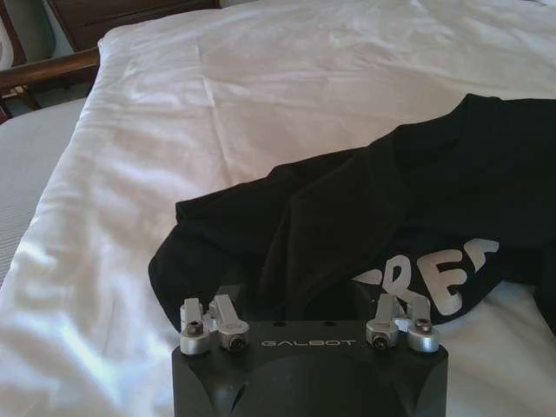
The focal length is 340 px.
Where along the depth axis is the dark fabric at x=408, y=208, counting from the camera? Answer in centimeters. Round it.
29 centimeters
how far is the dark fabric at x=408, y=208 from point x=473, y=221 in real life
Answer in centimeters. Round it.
5 centimeters
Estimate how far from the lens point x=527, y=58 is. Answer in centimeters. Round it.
60 centimeters
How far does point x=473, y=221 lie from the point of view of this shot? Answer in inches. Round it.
11 inches
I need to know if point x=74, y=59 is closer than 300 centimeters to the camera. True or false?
True
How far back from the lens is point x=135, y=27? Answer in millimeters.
1236 millimeters
